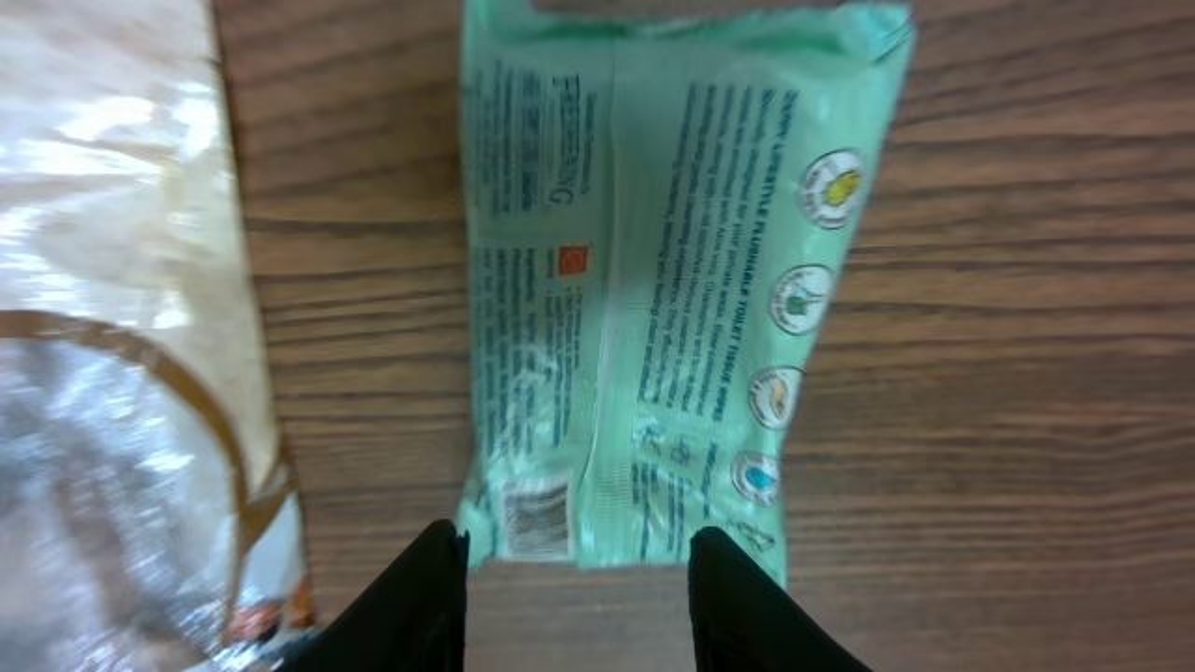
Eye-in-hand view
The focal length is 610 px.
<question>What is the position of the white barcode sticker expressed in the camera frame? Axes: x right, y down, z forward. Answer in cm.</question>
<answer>(-1.2, 3.5, 12.8)</answer>
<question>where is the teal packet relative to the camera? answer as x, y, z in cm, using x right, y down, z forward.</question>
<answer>(1.3, -3.2, 9.8)</answer>
